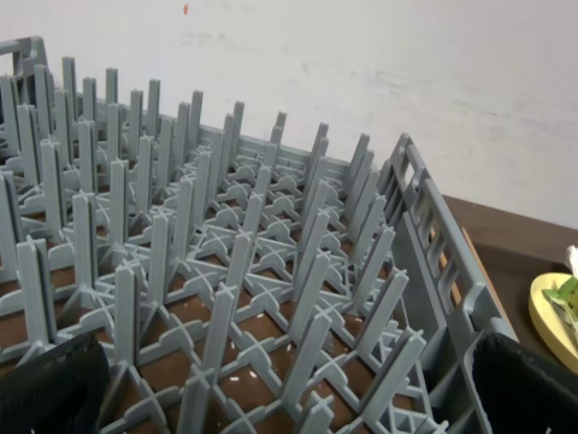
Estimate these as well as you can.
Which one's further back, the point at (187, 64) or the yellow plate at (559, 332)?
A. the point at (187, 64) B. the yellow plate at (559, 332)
A

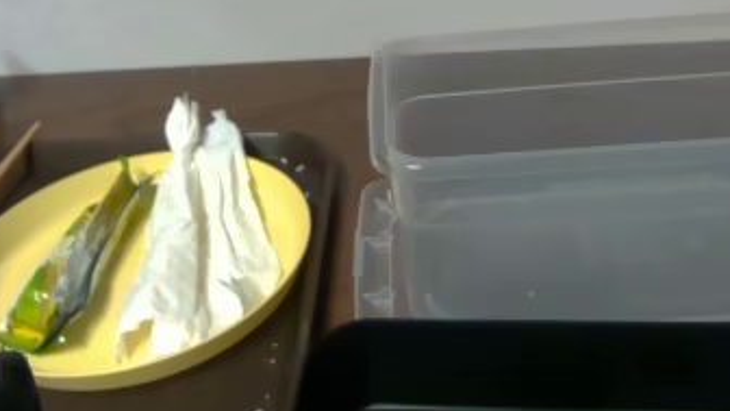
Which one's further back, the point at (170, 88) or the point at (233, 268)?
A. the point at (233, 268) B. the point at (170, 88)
B

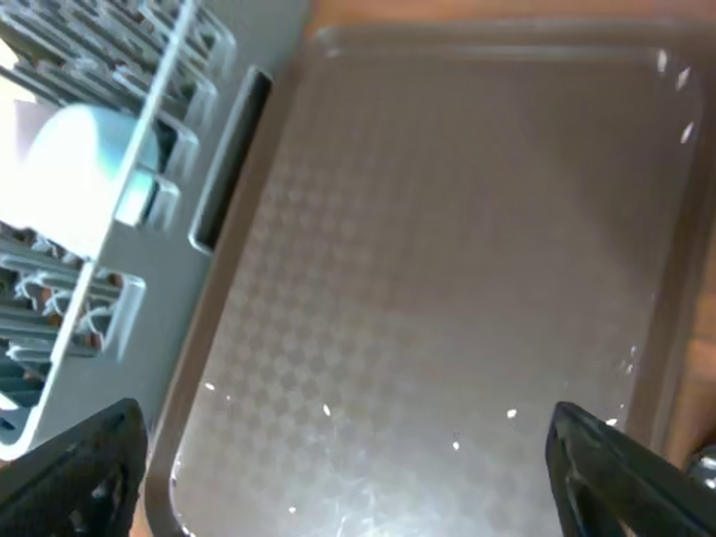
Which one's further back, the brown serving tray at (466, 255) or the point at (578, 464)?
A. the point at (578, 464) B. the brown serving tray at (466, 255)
B

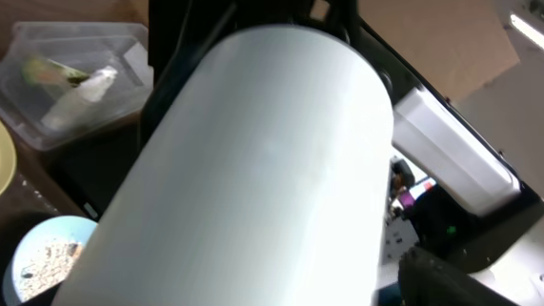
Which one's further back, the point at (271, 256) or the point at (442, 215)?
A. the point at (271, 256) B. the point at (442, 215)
B

